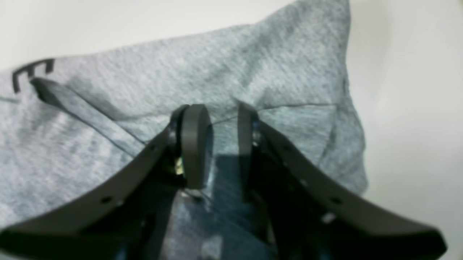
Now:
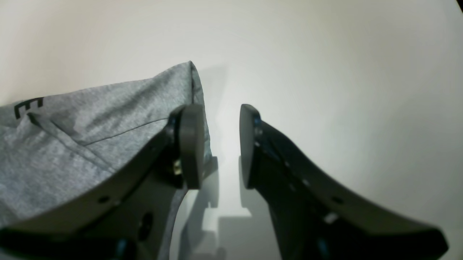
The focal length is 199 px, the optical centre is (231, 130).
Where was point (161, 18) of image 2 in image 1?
out of view
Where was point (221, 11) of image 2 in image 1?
out of view
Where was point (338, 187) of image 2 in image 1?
on the gripper
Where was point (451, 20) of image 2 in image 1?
out of view
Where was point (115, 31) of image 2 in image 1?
out of view
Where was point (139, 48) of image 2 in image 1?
out of view
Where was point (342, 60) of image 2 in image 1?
out of view
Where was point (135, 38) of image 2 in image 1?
out of view
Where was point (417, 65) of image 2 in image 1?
out of view
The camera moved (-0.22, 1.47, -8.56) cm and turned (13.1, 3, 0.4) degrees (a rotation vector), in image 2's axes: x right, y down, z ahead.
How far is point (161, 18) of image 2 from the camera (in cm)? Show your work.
In image 1: out of view, so can't triangulate
Depth: about 22.0 cm
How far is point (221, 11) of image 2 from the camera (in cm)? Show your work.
In image 1: out of view, so can't triangulate
Depth: about 22.1 cm
